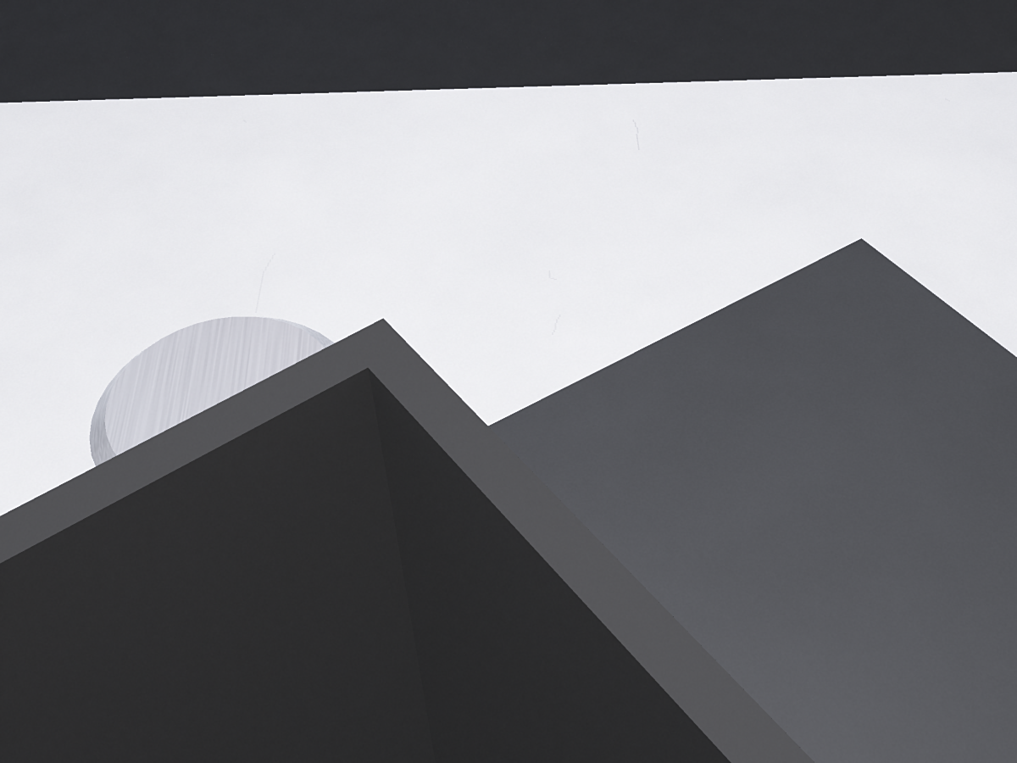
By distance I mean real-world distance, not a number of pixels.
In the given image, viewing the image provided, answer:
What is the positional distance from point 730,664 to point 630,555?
0.04 metres

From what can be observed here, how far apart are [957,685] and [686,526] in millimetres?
77

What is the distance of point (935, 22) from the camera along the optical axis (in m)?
2.12

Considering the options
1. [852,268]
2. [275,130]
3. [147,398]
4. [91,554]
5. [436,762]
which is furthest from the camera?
[275,130]

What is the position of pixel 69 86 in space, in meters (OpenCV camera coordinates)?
(-0.769, -0.515, 2.062)

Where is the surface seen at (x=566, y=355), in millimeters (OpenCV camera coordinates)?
(21, -9, 417)

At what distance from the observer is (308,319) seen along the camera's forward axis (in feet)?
1.42

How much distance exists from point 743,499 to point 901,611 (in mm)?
50

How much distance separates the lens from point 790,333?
0.36 metres

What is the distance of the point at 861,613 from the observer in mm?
298

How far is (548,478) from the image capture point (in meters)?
0.33

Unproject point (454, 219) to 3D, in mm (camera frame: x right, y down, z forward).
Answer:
(-21, -64, 469)

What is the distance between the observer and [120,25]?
2.20 metres

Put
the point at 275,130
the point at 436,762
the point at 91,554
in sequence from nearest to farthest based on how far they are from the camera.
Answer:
the point at 91,554
the point at 436,762
the point at 275,130

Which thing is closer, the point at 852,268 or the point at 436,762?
the point at 436,762

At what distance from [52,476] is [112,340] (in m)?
0.06

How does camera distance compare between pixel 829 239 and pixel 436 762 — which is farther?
pixel 829 239

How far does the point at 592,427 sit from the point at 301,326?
12.2 cm

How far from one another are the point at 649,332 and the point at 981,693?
0.18 meters

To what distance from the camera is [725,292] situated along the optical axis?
43.7cm

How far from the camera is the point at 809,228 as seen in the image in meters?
0.46

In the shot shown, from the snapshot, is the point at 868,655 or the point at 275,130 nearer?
the point at 868,655

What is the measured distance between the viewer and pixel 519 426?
343mm
